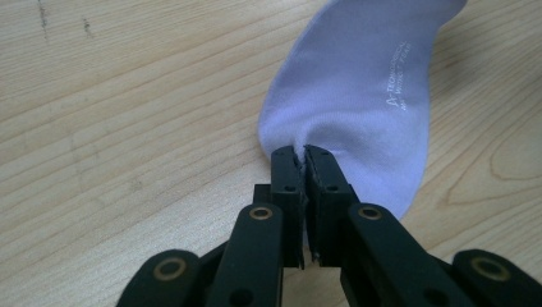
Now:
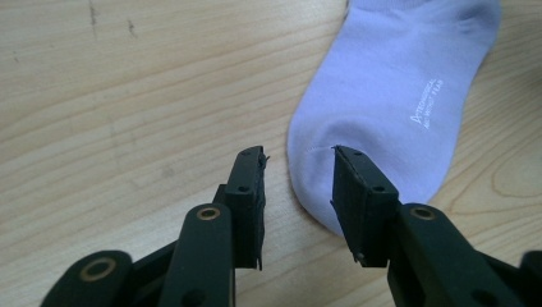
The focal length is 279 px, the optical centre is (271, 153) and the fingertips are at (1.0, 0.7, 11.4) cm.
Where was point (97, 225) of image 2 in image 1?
[61, 252]
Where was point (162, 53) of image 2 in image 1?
[123, 52]
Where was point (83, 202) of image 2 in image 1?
[44, 227]
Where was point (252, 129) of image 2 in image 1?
[226, 130]
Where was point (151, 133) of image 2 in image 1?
[115, 143]
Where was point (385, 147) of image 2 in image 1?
[368, 144]
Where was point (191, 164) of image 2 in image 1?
[161, 174]
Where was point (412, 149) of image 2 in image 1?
[395, 140]
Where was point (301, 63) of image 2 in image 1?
[276, 51]
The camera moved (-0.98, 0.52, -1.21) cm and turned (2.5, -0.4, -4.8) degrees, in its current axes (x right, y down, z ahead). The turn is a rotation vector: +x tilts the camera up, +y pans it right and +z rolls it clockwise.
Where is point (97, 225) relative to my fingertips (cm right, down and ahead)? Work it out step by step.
Match in image 1: (61, 252)
Lens distortion: small
Corrected for the turn = (61, 252) rotated by (-2.5, 0.4, 4.8) degrees = (53, 247)
Parallax in x = 53 − 97 = -44 px
Pixels from centre = 53 − 271 = -218 px
Depth = (focal length × move right − pixels from centre × move ahead) ÷ parallax = (279 × (-0.98) − (-218) × (-1.21)) ÷ (-44) = (-273.42 − 263.78) ÷ (-44) = -537.2 ÷ (-44) = 12.2 cm
Right of the camera = (x − centre x) × depth ÷ focal length = (97 − 271) × 12.2 ÷ 279 = -7.6 cm
Down from the camera = (y − centre y) × depth ÷ focal length = (225 − 153) × 12.2 ÷ 279 = 3.1 cm
Offset = (right, down, depth) − fingertips = (-7.6, 3.1, 12.2) − (1.0, 0.7, 11.4) = (-8.6, 2.4, 0.8) cm
Between the fingers? no
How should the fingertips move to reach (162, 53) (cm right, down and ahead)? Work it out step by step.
Match in image 1: (123, 52)
Lens distortion: small
Corrected for the turn = (123, 52) rotated by (-2.5, 0.4, 4.8) degrees = (136, 54)
Parallax in x = 136 − 162 = -26 px
Pixels from centre = 136 − 271 = -135 px
Depth = (focal length × move right − pixels from centre × move ahead) ÷ parallax = (279 × (-0.98) − (-135) × (-1.21)) ÷ (-26) = (-273.42 − 163.35) ÷ (-26) = -436.77 ÷ (-26) = 16.8 cm
Right of the camera = (x − centre x) × depth ÷ focal length = (162 − 271) × 16.8 ÷ 279 = -6.6 cm
Down from the camera = (y − centre y) × depth ÷ focal length = (53 − 153) × 16.8 ÷ 279 = -6.0 cm
Offset = (right, down, depth) − fingertips = (-6.6, -6.0, 16.8) − (1.0, 0.7, 11.4) = (-7.6, -6.7, 5.4) cm
Between the fingers? no
